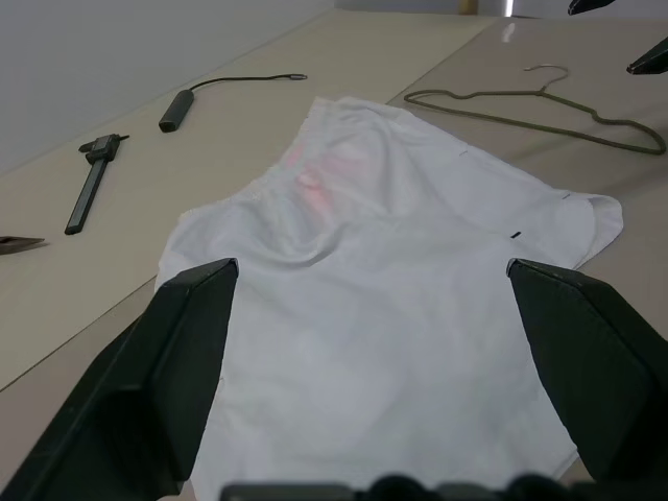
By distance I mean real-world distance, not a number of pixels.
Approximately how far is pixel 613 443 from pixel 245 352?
0.228 meters

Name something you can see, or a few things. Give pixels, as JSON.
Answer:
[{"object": "thin grey wire hanger", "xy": [414, 98]}]

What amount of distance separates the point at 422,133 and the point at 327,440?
33.7 cm

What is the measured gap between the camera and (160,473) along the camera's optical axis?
6.8cm

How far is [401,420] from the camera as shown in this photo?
223 millimetres

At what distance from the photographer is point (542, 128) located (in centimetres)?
43.5

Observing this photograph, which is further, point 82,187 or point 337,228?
point 82,187

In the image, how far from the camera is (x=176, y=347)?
0.218 ft

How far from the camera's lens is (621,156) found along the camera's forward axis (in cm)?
37.4

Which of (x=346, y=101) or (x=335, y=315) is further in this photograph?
(x=346, y=101)

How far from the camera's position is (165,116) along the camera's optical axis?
59.5 centimetres

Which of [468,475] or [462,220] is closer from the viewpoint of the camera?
[468,475]

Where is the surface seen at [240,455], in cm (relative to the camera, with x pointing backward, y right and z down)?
(-22.5, -5.0, 11.2)

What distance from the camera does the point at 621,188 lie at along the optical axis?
34.0 centimetres

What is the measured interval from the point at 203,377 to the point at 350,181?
1.094 feet

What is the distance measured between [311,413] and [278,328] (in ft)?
0.210

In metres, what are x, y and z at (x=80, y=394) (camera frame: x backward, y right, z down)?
(-0.061, -0.037, 0.021)

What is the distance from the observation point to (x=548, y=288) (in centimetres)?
8.7
